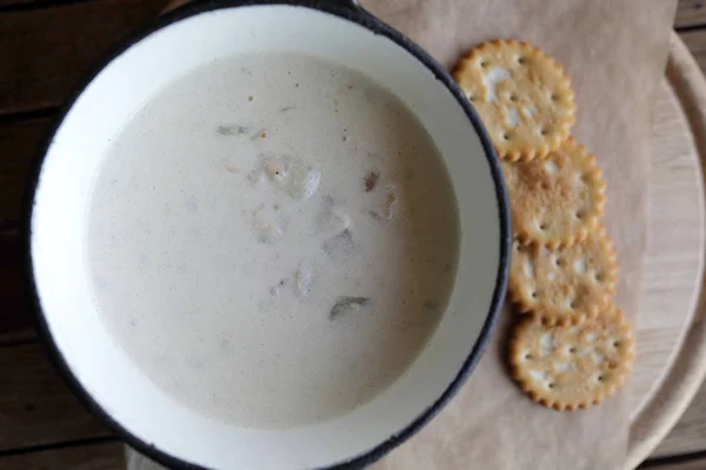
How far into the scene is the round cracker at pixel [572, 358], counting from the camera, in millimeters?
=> I'd say 409mm.
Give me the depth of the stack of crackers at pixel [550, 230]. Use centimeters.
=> About 40.6cm.
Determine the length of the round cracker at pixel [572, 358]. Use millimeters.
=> 47mm, roughly.
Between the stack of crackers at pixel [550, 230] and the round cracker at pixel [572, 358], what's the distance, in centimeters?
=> Best guess: 5.0cm.
